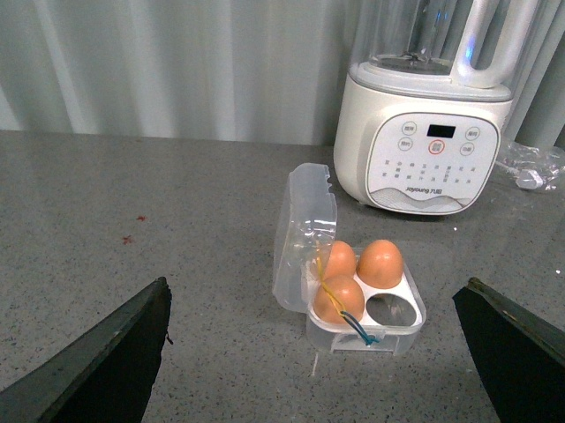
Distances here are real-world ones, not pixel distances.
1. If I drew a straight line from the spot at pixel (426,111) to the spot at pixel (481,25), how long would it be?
130 mm
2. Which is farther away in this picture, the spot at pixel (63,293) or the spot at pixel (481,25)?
the spot at pixel (481,25)
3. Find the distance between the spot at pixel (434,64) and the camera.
453 mm
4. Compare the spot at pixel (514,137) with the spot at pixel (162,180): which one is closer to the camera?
the spot at pixel (162,180)
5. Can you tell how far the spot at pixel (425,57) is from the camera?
464 mm
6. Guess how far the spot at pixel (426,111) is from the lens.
390 mm
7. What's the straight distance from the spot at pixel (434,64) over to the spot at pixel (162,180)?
422 mm
